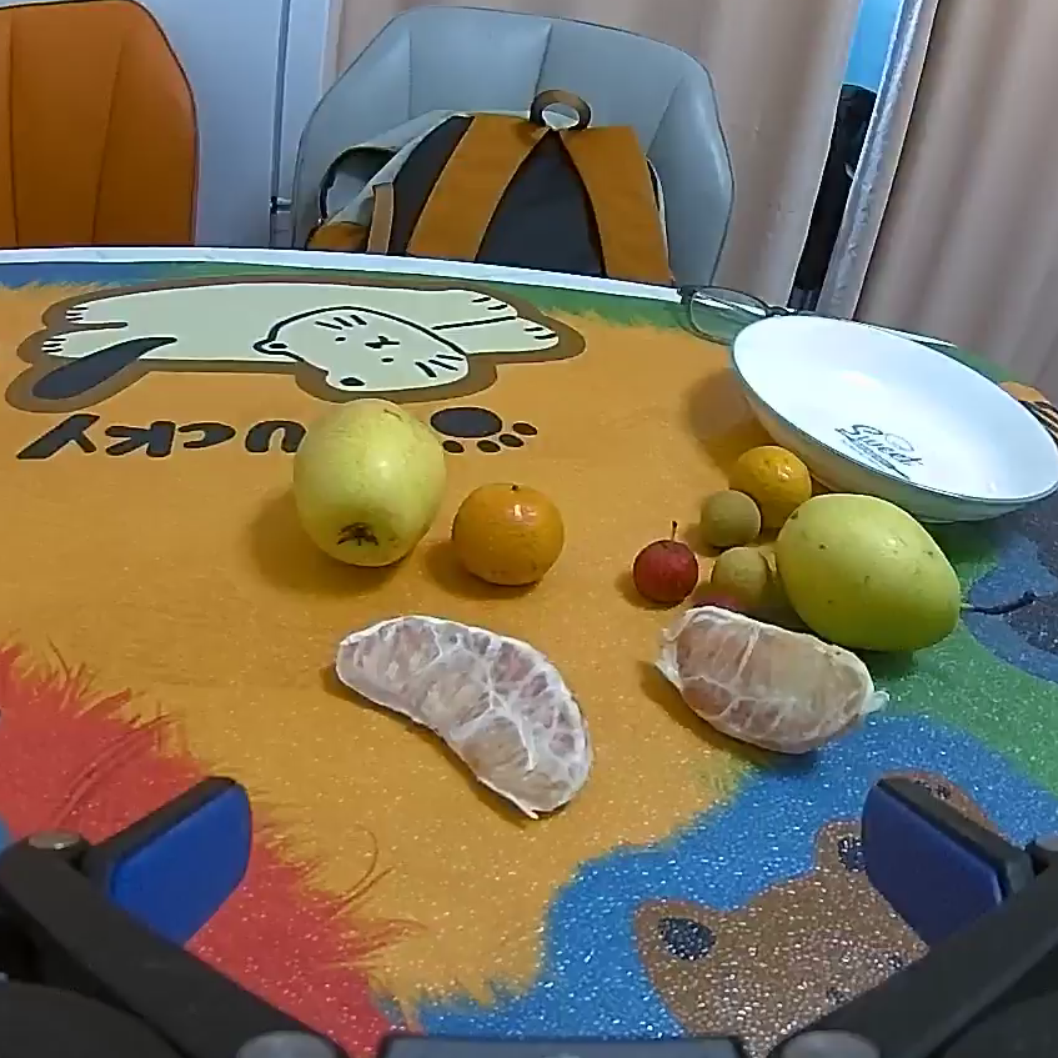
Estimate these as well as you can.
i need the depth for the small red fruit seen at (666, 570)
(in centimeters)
Around 37.5 cm
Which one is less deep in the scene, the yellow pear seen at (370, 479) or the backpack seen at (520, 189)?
The yellow pear
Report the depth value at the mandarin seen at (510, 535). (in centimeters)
Around 35.8 cm
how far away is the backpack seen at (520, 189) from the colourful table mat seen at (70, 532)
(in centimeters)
Around 64.5 cm
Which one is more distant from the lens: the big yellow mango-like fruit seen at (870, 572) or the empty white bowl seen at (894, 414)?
The empty white bowl
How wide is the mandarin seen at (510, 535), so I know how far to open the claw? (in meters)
Around 0.044 m
